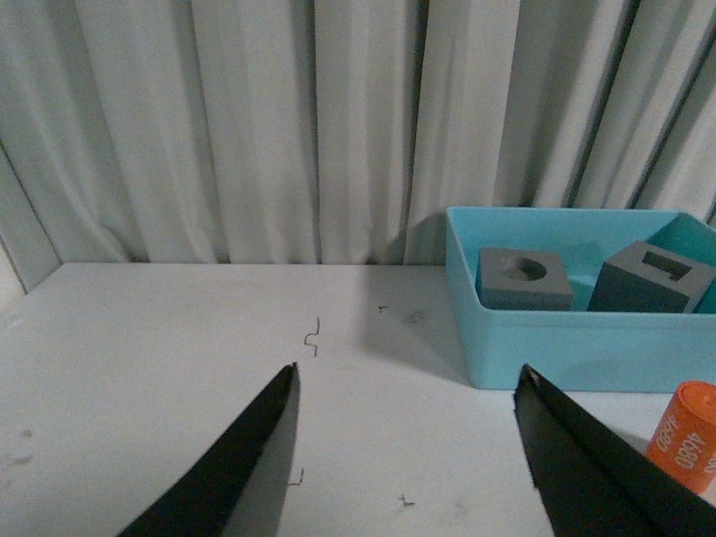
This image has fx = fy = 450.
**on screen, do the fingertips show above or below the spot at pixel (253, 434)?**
Above

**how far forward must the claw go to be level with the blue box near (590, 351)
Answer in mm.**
242 millimeters

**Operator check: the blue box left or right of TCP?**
Right

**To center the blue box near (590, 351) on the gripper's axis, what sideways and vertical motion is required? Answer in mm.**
206 millimeters to the right, 197 millimeters down

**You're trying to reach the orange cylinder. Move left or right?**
Right

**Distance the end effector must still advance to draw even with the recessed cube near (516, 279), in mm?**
327 millimeters

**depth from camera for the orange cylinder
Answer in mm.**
334 millimeters

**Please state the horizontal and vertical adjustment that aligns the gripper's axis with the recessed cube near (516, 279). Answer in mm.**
159 millimeters to the right, 169 millimeters down

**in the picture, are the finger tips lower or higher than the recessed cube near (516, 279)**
Lower

